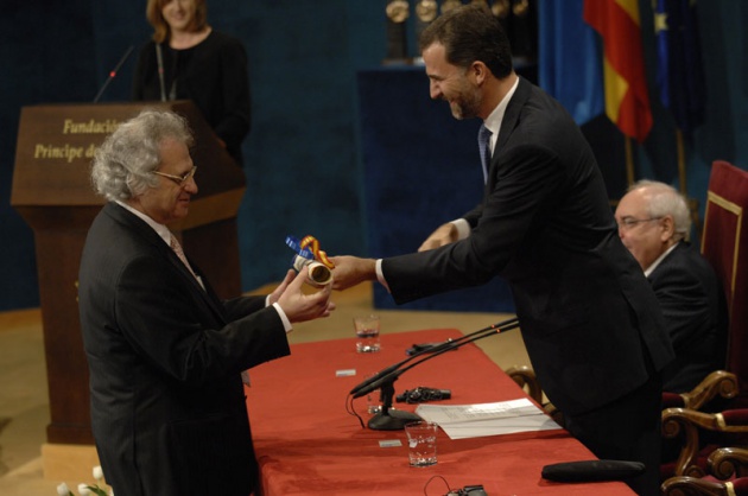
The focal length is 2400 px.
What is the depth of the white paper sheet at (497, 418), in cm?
643.4
